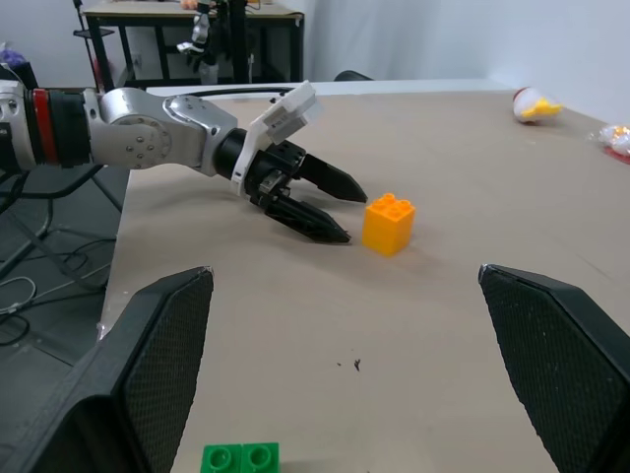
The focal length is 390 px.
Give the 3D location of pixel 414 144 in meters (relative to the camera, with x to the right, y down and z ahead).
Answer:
(0.141, -0.125, 0.536)

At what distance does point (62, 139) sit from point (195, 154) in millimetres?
102

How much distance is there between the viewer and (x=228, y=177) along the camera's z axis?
1.170 ft

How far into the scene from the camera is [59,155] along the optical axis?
1.004ft

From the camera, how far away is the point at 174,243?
32.1 centimetres

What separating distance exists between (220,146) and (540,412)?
12.47 inches

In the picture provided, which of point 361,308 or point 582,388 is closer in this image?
point 582,388

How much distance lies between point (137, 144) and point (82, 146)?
0.135ft

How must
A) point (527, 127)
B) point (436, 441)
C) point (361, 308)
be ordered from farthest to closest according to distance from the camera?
point (527, 127) → point (361, 308) → point (436, 441)

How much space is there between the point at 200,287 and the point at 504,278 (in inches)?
2.74

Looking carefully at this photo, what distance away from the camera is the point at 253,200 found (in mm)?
344

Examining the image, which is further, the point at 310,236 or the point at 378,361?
the point at 310,236

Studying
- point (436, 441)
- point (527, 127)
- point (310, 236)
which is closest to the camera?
point (436, 441)

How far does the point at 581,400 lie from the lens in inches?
2.57

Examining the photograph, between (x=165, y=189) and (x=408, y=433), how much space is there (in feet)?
1.038

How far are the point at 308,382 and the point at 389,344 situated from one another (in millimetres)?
58

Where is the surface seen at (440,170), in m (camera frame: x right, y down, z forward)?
(0.154, -0.077, 0.467)

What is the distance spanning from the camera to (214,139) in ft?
1.118

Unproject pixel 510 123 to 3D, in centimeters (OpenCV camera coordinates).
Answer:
(32.6, -18.3, 63.9)

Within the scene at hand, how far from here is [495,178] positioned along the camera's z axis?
0.456 m

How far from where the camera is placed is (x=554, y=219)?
385 millimetres

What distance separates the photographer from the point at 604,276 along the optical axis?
312 millimetres

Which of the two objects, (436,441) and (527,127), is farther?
(527,127)
